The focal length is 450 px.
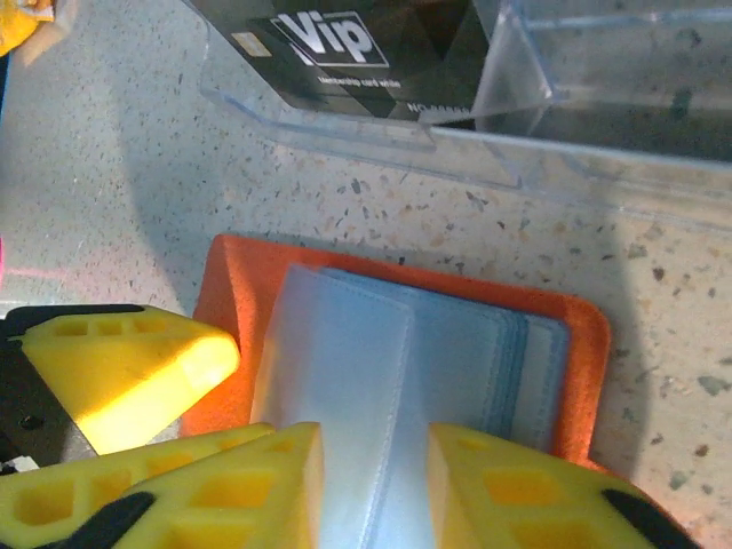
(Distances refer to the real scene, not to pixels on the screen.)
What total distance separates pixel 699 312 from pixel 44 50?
49.4cm

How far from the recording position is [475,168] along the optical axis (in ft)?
0.359

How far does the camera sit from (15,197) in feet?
1.317

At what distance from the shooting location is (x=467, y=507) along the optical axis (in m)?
0.060

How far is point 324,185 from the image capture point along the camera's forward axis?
5.66 inches

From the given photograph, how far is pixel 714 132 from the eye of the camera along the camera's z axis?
8.0 centimetres

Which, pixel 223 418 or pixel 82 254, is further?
pixel 82 254

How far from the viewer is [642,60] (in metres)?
0.088

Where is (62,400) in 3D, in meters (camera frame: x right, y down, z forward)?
(-0.095, 0.038, 0.138)

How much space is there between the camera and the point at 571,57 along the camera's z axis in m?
0.096

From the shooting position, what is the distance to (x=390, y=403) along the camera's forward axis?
0.349 ft

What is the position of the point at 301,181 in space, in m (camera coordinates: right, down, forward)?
(-0.022, -0.033, 0.151)

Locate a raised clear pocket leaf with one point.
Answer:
(343,355)

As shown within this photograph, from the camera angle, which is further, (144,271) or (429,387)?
(144,271)

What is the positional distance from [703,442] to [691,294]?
0.026m

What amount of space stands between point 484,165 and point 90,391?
0.448ft

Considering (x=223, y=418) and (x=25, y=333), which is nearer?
(x=25, y=333)

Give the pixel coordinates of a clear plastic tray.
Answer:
[571, 161]

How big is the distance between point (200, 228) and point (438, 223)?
0.384 ft
